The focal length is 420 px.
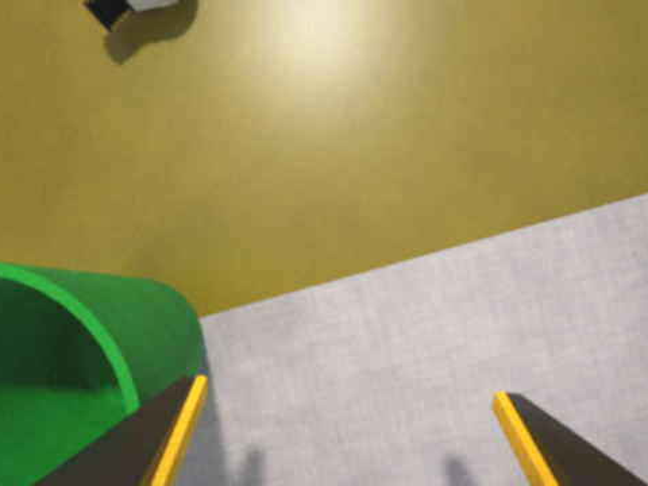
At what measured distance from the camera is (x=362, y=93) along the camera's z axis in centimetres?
17.6

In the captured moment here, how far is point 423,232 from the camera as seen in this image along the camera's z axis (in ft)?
0.577

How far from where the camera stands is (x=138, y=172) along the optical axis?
17.8 centimetres

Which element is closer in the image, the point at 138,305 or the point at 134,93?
the point at 138,305

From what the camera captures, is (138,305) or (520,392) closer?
(138,305)

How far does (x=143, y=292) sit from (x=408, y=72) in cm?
13.6

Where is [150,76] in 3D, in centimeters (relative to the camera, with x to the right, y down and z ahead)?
(-7.5, -7.2, 17.8)

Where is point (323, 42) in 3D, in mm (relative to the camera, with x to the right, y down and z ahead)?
(0, -85, 176)

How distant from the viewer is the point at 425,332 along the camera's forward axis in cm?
17.5

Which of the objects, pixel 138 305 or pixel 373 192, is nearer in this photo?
pixel 138 305

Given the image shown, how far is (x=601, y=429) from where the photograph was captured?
0.174 m

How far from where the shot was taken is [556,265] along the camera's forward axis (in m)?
0.174

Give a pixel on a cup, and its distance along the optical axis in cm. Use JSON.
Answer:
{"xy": [20, 366], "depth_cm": 14.9}

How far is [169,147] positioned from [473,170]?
13.0 cm

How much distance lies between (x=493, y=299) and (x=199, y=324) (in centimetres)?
12.4

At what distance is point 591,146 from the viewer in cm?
17.4

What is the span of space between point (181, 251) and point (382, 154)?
0.096 meters

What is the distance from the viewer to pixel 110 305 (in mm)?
105
